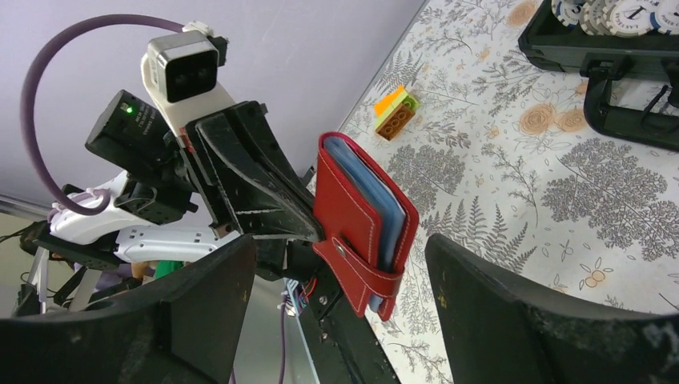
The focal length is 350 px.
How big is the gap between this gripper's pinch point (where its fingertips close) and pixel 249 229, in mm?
156

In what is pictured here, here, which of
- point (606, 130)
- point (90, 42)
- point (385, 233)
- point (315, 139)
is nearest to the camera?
point (385, 233)

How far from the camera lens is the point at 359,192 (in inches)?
6.93

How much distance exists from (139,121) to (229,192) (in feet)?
0.359

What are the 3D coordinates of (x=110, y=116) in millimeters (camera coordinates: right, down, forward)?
(-193, -66, 284)

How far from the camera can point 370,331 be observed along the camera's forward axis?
47.0 cm

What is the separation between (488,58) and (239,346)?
0.714 meters

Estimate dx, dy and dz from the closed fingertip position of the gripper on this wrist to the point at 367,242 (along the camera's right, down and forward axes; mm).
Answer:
(14, 6, 32)

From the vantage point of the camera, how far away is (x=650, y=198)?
288 mm

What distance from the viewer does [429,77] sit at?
57.9 cm

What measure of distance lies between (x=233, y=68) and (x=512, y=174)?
22.47 inches

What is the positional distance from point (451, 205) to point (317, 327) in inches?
11.46

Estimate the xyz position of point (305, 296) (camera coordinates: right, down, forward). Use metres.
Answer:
(-0.066, 0.178, 0.612)

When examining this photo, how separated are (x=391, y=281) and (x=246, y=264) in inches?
3.46

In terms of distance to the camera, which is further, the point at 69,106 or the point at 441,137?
the point at 69,106

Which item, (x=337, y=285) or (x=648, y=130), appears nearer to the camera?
(x=648, y=130)

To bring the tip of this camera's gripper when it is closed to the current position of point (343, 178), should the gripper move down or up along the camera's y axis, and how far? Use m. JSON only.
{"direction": "up", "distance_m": 0.028}

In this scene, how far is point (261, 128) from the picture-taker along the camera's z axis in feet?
0.898

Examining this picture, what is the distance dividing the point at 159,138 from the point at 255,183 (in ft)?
0.401

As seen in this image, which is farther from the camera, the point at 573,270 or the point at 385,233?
the point at 573,270

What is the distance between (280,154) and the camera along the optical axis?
27.2cm

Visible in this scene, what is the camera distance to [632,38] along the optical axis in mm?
296

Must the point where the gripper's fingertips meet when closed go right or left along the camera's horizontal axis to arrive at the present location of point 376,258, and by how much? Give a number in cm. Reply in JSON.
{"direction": "right", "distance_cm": 1.9}

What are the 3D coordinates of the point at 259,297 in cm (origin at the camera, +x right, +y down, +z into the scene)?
(-18.0, 22.0, 75.0)

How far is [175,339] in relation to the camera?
0.253 feet

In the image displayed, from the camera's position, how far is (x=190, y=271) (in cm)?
9.8

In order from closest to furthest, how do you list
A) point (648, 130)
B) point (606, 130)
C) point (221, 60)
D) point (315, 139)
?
1. point (221, 60)
2. point (648, 130)
3. point (606, 130)
4. point (315, 139)
